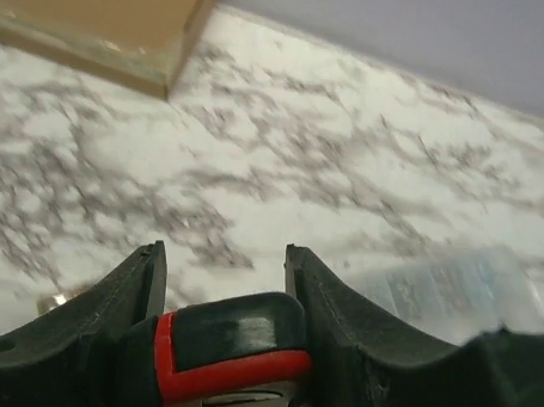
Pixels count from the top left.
Estimate the distance from the camera to pixel <520, 133>. I need it in centimeters. Tell me briefly.
The camera is 64.4 cm from pixel <520, 133>.
Pixel <471, 285> vs pixel <53, 332>: is the first one farther from the camera? Yes or no?
Yes.
how much deeper in the frame is pixel <496, 170> than pixel <306, 380>
I need it in centimeters. Tell me briefly.
by 51.7 cm
Distance of pixel <66, 214> from the lens? I need it in centimeters. Tell me briefly.
Looks like 50.0 cm.
Is pixel <411, 303> more distant from the camera than 30 cm? Yes or no?
Yes.
